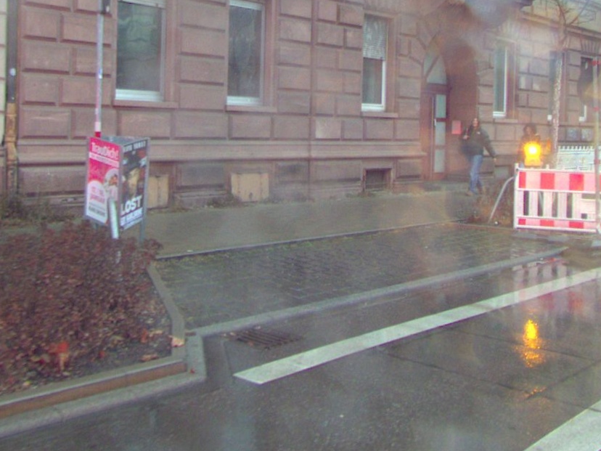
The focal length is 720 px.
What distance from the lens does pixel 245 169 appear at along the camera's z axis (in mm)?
12423

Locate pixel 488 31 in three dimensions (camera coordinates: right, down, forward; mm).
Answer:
(4527, -4542, 17959)

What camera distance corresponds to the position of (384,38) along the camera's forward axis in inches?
603

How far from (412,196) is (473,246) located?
15.3 ft

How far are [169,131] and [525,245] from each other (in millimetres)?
5334

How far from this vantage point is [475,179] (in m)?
16.3

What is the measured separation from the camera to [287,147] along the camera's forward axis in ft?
43.1

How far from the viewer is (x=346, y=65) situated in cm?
1405

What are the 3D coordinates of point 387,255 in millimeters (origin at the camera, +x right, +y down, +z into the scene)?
(1028, 332, 9061)

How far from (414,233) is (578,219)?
2669mm

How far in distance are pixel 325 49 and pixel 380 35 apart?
210cm

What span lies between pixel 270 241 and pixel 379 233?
2101 millimetres

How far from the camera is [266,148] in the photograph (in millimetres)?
12714

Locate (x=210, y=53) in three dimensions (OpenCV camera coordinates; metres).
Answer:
(-1.45, -2.69, 11.54)

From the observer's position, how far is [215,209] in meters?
11.4

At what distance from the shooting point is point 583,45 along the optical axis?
2226 cm

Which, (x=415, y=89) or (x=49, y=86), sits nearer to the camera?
(x=49, y=86)

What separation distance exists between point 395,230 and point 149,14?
193 inches

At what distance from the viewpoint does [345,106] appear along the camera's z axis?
14.2 meters

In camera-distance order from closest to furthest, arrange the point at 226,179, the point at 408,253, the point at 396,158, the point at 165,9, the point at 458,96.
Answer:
1. the point at 408,253
2. the point at 165,9
3. the point at 226,179
4. the point at 396,158
5. the point at 458,96

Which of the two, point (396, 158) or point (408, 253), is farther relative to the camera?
point (396, 158)

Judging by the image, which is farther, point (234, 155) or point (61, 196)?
point (234, 155)

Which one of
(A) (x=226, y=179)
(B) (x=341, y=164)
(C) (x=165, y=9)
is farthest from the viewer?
(B) (x=341, y=164)
